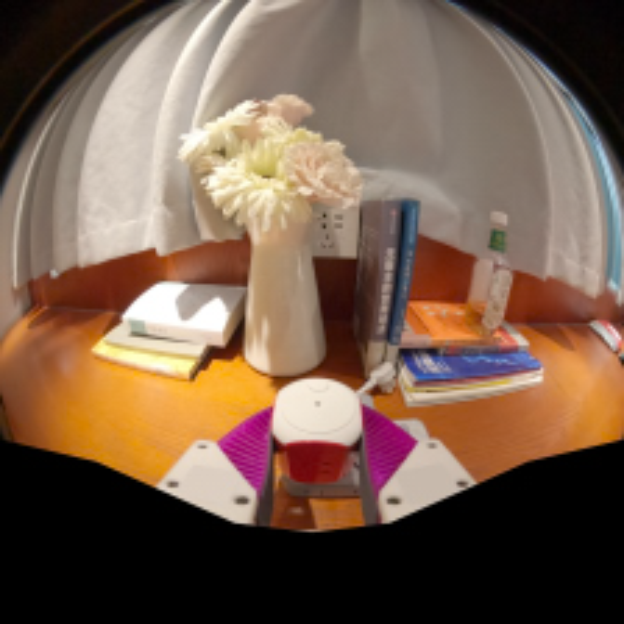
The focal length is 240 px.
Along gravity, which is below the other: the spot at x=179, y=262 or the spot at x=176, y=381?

It's the spot at x=176, y=381.

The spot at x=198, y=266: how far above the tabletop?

It's 12cm up.

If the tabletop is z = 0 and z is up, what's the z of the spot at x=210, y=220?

It's 22cm up.

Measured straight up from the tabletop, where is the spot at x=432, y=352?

Its height is 3cm.

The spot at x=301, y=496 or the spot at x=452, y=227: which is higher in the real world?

The spot at x=452, y=227 is higher.

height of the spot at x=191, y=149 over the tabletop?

It's 32cm up.

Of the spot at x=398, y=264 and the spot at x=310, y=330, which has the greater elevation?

It's the spot at x=398, y=264.

